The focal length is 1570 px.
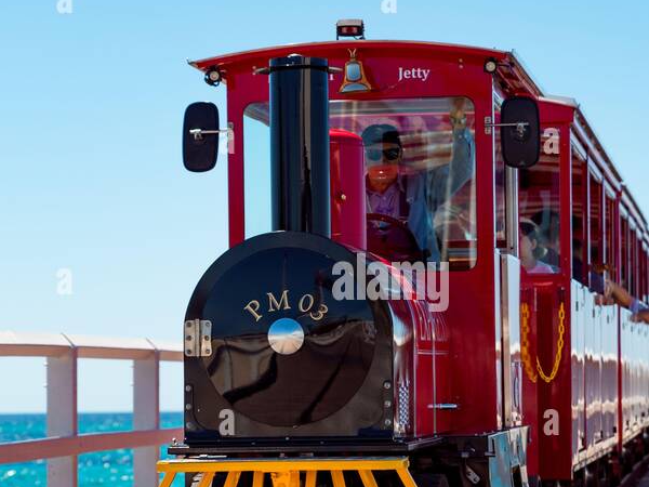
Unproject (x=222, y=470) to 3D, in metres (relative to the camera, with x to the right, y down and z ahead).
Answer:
(-0.49, 1.08, 7.46)

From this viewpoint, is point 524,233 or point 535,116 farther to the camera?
point 524,233

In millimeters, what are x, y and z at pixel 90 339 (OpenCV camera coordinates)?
(-1890, 775, 12747)

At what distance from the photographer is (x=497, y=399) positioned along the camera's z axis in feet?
29.3

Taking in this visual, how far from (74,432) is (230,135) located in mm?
4223

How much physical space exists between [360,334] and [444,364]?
4.37 ft

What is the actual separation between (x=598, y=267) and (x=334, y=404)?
6185 mm

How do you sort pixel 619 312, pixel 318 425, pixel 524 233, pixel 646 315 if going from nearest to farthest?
1. pixel 318 425
2. pixel 524 233
3. pixel 619 312
4. pixel 646 315

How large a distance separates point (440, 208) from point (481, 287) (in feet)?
1.64

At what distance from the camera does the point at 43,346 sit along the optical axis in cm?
1193

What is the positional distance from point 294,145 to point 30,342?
15.2 feet

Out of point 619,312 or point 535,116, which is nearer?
point 535,116

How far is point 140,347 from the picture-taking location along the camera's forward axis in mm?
13777

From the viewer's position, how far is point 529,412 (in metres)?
10.5

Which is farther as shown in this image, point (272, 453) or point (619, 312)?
point (619, 312)

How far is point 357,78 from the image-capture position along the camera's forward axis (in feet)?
28.9

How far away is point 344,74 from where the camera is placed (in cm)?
888

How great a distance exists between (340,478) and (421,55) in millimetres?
2609

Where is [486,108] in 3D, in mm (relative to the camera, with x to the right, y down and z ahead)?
(900, -748, 8753)

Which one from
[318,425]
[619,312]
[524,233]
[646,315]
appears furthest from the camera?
[646,315]

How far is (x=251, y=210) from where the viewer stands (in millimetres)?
8799

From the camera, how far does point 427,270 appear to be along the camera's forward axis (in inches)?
347

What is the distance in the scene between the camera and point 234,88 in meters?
9.02
